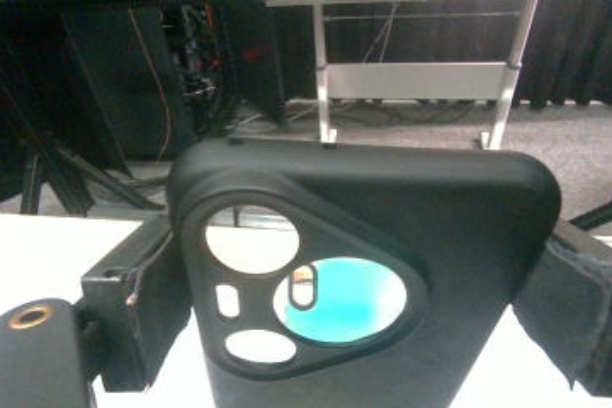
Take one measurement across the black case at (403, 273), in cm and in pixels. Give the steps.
Actual size ≈ 7.2 cm
Edges: (189, 273), (526, 273)
Size in the image = 526 − 189 = 337 px
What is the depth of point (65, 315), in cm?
6.4
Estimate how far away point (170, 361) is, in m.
0.323
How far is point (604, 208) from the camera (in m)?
1.120
